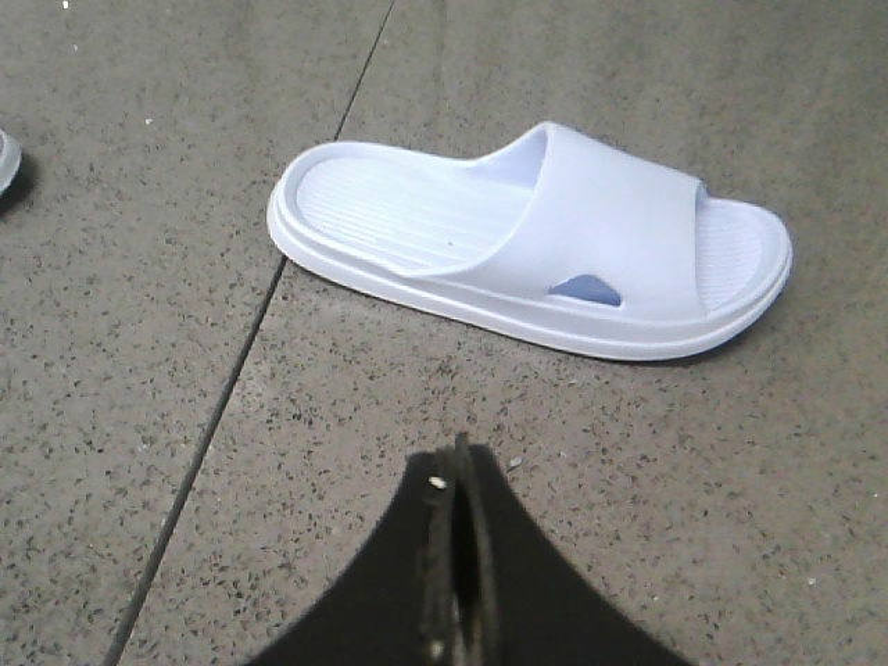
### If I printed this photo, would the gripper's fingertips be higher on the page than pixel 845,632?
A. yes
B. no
A

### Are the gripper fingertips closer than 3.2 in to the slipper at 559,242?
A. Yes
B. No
B

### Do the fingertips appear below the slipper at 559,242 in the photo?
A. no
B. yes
B

